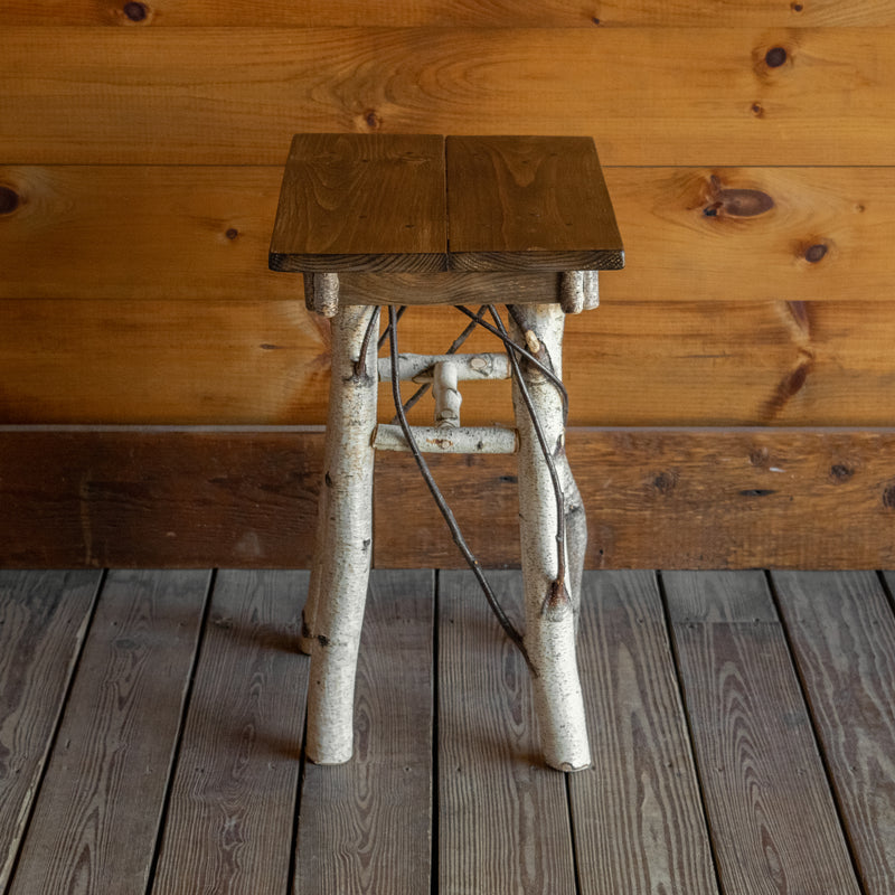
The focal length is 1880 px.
Input: Estimate depth: the wood plank of tabletop seen at (361,204). Answer in centimeters. A rough figure will do. Format: JSON
Output: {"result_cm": 177}
Input: Is the breadth of the wood plank of tabletop seen at (361,204) smaller than 20 centimeters? Format: JSON
Output: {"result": true}
Input: Give me the longest visible dimension of the birch log leg seen at (545,546). Answer in centimeters. A rough figure will do. Format: JSON
Output: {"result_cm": 47}
Input: how far away is the wood plank of tabletop seen at (361,204) from the curved twig seen at (442,502)
Answer in centimeters. A rough figure will do. Format: JSON
Output: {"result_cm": 32}
Input: Checking: how far is the wooden tabletop seen at (444,205) from my camera right now in centimeters? A rough figure will do. Format: JSON
Output: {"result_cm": 177}
